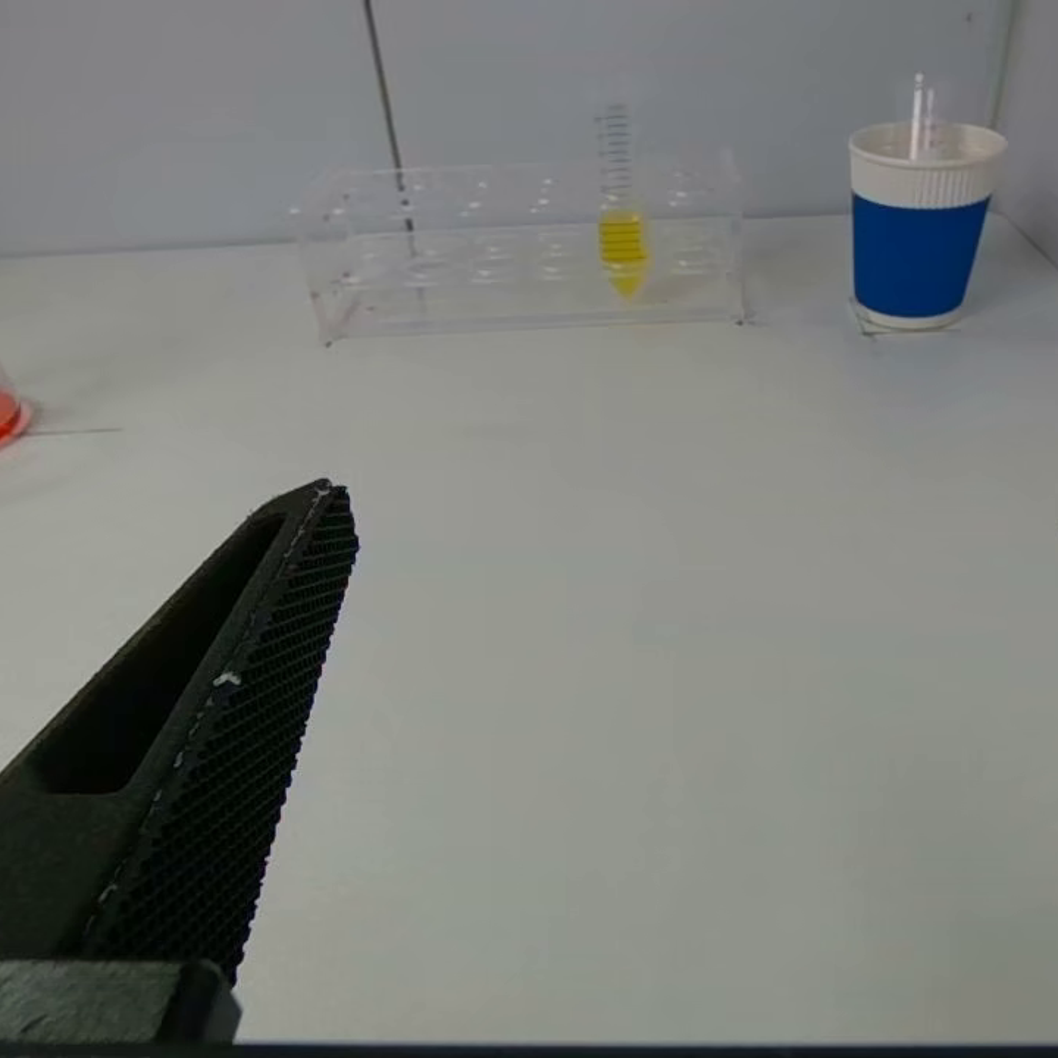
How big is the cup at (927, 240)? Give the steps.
Actual size ≈ 10.2 cm
Opposite edges: (927, 131), (927, 328)
Size in the image = 328 − 131 = 197 px
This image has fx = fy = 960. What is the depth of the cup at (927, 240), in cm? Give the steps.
Depth = focal length × actual size / size in the image = 960 × 10.2 / 197 = 49.7 cm
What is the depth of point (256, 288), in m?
0.605
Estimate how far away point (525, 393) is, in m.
0.474
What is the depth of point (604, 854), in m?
0.259
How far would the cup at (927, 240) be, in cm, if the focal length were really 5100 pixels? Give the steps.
Depth = focal length × actual size / size in the image = 5100 × 10.2 / 197 = 264.1 cm
